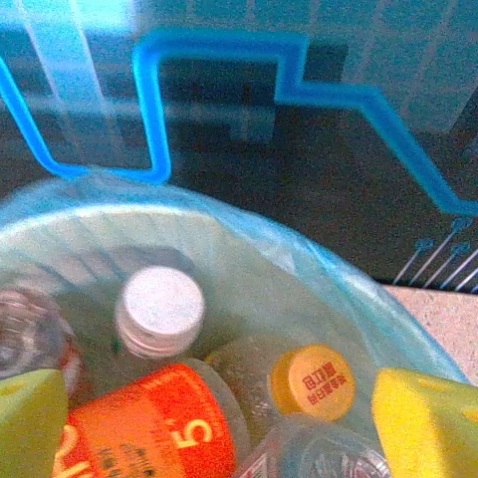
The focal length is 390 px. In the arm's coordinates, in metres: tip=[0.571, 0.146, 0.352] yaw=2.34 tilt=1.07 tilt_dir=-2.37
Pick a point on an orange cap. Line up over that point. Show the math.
Orange cap: at (312, 377)
Spot straight below the gripper: (220, 436)
Error right in the image: about 0.036 m
Error up in the image: about 0.017 m
Image right, in the arm's axes = (cos(yaw), sin(yaw)) = (cos(2.34), sin(2.34)) = (-0.696, 0.718)
Image up, in the arm's axes = (-sin(yaw), cos(yaw)) = (-0.718, -0.696)
Move = error right * image right + error up * image up = 0.036 * (-0.696, 0.718) + 0.017 * (-0.718, -0.696) = (-0.037, 0.014) m
Target = tip + move = (0.571, 0.146) + (-0.037, 0.014) = (0.534, 0.160) m
Length of the move = sqrt((-0.037)^2 + 0.014^2) = 0.040 m
Lined up already (within 0.02 m)? 0.040 >= 0.02, so no
